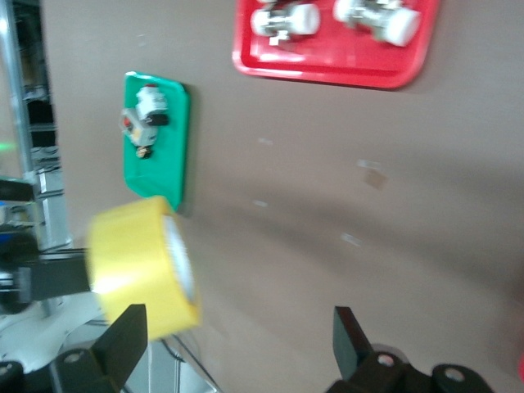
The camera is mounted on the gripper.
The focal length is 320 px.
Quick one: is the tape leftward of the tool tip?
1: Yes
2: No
1
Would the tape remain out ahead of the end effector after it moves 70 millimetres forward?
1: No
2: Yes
2
